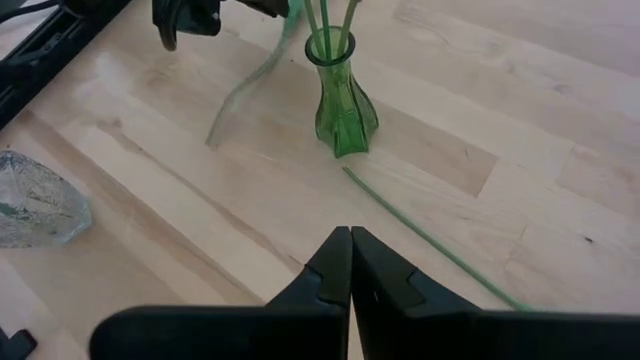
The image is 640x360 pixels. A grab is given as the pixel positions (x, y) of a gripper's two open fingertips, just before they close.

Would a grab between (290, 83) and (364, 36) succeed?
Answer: Yes

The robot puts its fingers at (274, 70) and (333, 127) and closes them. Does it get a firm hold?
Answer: No

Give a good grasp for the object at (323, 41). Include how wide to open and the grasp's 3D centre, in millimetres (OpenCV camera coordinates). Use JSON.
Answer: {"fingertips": [[299, 80], [372, 65]], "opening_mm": 57, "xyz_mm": [10, -83, 247]}

